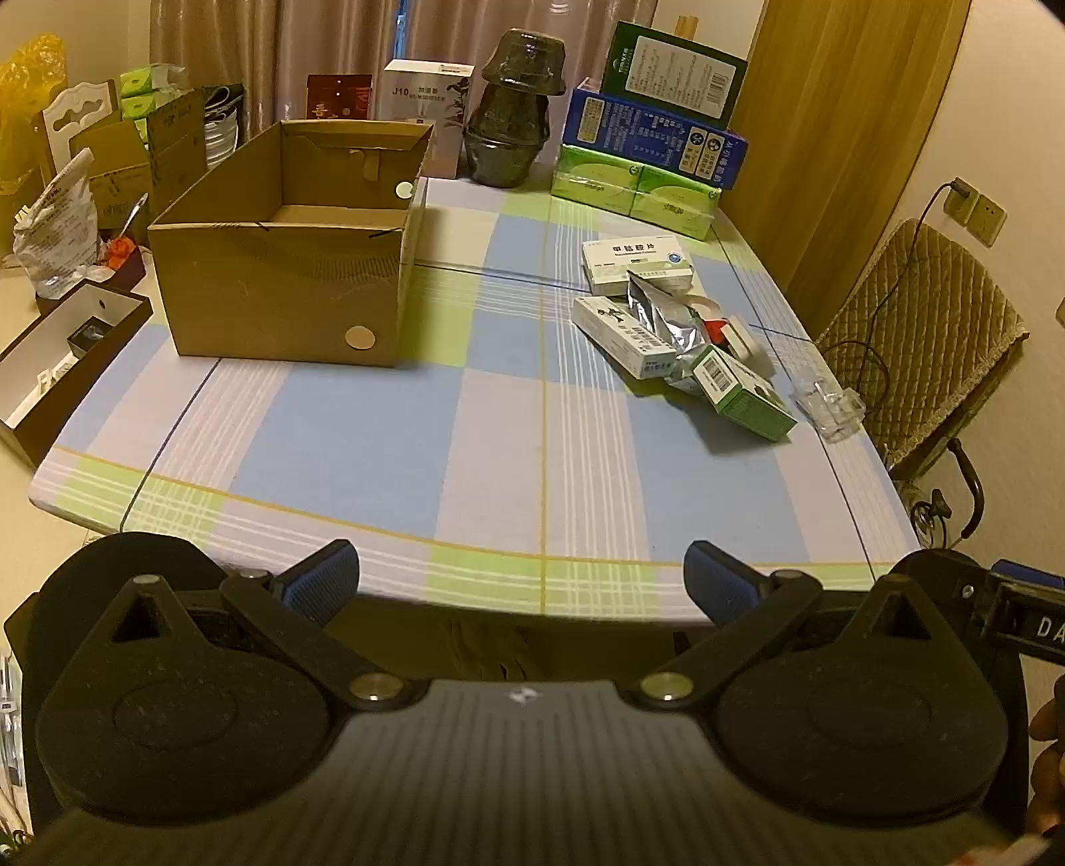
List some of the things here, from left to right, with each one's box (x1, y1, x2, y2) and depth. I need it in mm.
brown cardboard box: [149, 120, 431, 366]; 315 mm
dark plastic container: [464, 129, 542, 188]; 695 mm
dark plastic container: [467, 84, 550, 145]; 641 mm
dark plastic container: [482, 29, 566, 95]; 573 mm
green tissue pack: [551, 145, 642, 215]; 711 mm
blue box: [562, 86, 747, 189]; 645 mm
white medicine box: [582, 234, 693, 296]; 552 mm
dark green box: [600, 22, 747, 129]; 574 mm
silver foil packet: [627, 271, 710, 395]; 485 mm
green medicine box: [630, 166, 721, 240]; 708 mm
green tissue pack: [692, 345, 797, 442]; 364 mm
clear plastic object: [795, 377, 866, 442]; 495 mm
quilted beige chair: [817, 218, 1028, 480]; 744 mm

